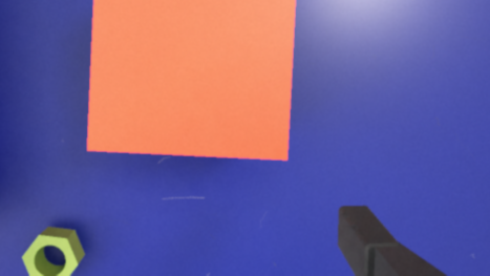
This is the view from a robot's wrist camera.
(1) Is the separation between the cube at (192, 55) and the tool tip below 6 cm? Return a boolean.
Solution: true
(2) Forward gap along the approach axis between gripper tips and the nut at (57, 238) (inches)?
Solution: 2.5 in
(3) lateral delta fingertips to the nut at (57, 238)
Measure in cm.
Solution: left by 4.9 cm
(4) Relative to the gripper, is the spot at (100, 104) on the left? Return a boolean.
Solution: true
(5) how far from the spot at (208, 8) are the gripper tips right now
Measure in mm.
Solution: 60 mm
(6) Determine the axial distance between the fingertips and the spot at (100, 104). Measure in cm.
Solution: 2.5 cm
